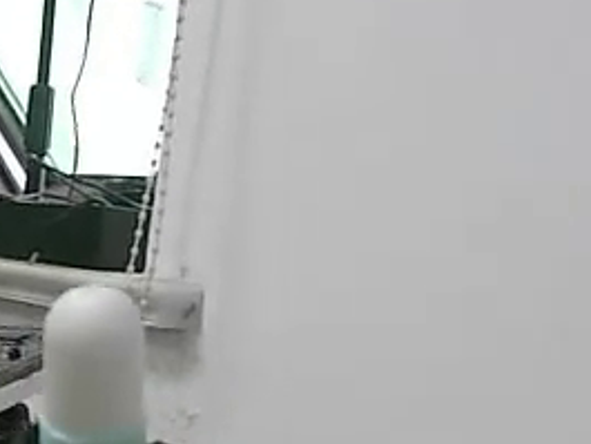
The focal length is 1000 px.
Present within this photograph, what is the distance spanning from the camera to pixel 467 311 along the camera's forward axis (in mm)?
569

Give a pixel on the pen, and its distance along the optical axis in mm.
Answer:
(92, 362), 116 mm

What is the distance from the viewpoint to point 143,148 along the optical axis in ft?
3.054

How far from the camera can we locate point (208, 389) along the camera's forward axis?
682 millimetres

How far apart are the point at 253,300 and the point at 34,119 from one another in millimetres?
423

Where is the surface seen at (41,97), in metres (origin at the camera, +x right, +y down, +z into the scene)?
(-0.254, -0.126, 0.990)

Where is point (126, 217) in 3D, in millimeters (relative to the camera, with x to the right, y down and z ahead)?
(-128, -4, 756)

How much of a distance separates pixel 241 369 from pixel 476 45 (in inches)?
9.88

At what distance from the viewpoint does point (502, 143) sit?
22.29 inches

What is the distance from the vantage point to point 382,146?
615 millimetres

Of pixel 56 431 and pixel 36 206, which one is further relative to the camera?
pixel 36 206

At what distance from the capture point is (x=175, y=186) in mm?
721

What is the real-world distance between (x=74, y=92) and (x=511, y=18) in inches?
21.74

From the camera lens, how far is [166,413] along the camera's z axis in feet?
2.312

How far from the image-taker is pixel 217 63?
0.708 m

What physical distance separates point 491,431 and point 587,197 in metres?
0.133

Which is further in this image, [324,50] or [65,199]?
[65,199]

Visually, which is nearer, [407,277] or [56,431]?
[56,431]
